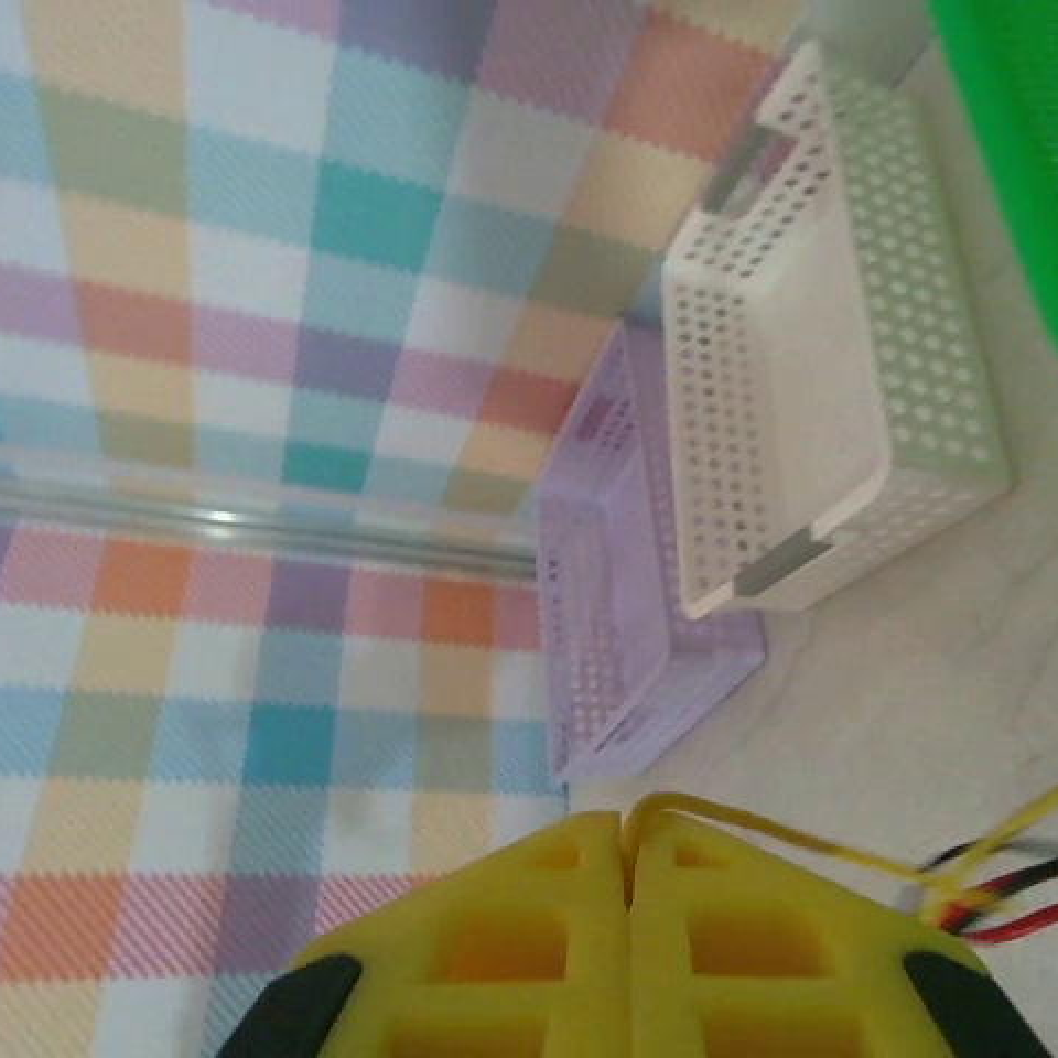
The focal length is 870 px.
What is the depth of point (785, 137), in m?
0.56
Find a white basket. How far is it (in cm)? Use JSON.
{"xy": [832, 417], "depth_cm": 56.6}
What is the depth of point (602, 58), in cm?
55.3
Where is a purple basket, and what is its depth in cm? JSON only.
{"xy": [620, 585], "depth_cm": 87.4}
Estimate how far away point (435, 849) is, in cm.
91.8
